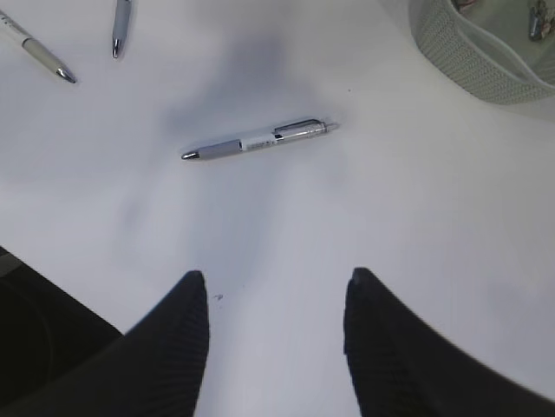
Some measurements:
Which side of the blue-grey pen at (118, 38), left or right as the camera sees it, would you poke so that it slides farther from the silver pen at (307, 129)?
A) right
B) left
=> A)
If a robot mixed up left and right and fetched what it thought was the right one of the silver pen at (307, 129) and the blue-grey pen at (118, 38) in this image, which would it bring, the silver pen at (307, 129) or the blue-grey pen at (118, 38)?
A) the blue-grey pen
B) the silver pen
=> A)
With a dark bar growing down from the image's top, would the blue-grey pen at (118, 38) stay uncovered longer than the silver pen at (307, 129)?
A) yes
B) no
=> B)
